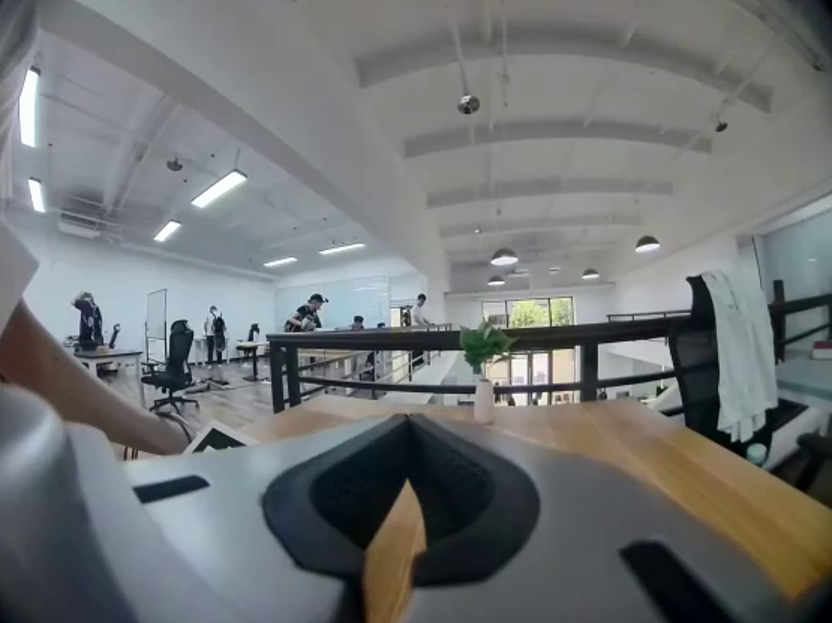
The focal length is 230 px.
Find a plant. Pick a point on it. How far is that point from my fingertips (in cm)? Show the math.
Where the fingertips would meet: pixel (394, 411), depth ≈ 10.7 cm
Plant: pixel (486, 342), depth ≈ 55.8 cm
Ahead = object depth - fingertip depth = 55.8 - 10.7 = 45.1 cm
Right of the fingertips ≈ 20.6 cm
Down from the fingertips ≈ 4.2 cm
Total distance = sqrt(ahead^2 + right^2 + down^2) = sqrt(45.1^2 + 20.6^2 + 4.2^2) = 49.8 cm
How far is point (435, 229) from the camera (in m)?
5.665
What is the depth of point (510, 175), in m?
3.785
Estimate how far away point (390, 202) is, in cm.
279.4
